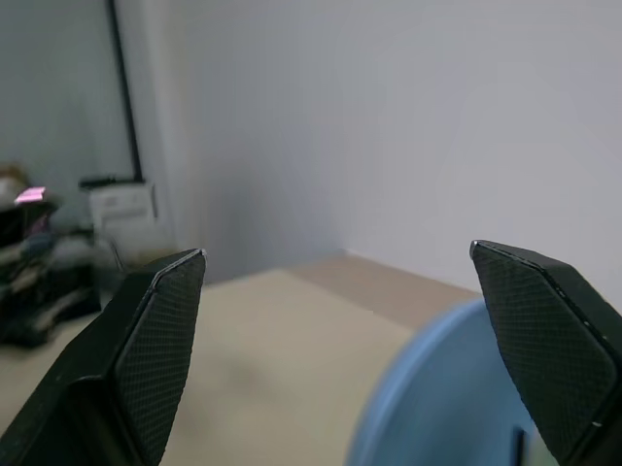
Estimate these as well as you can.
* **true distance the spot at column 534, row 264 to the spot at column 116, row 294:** 3.2 inches
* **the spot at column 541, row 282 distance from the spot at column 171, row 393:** 2.9 inches
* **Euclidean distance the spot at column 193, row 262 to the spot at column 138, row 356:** 1.3 inches
